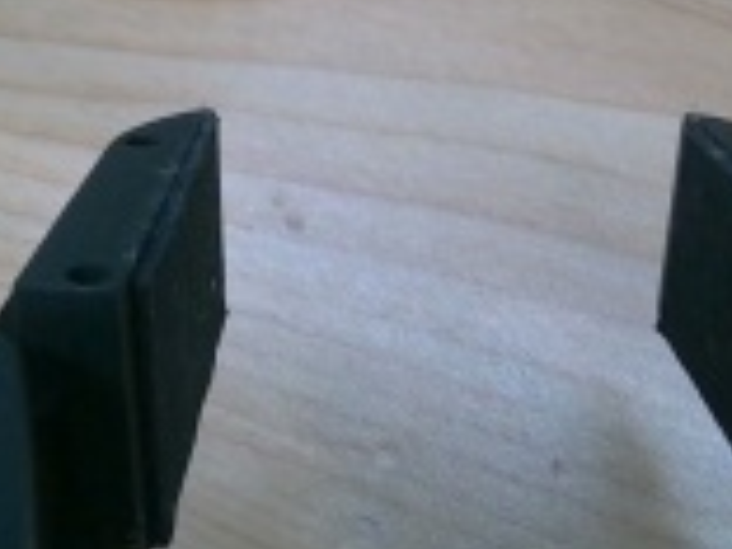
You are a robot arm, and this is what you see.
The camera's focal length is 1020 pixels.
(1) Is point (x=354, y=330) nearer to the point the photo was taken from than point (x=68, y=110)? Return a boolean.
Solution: true
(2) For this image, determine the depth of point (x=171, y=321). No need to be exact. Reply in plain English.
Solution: 8cm or so.
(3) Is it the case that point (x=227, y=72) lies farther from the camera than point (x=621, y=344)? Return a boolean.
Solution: true
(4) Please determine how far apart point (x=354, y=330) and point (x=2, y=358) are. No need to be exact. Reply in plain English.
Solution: Close to 7cm.
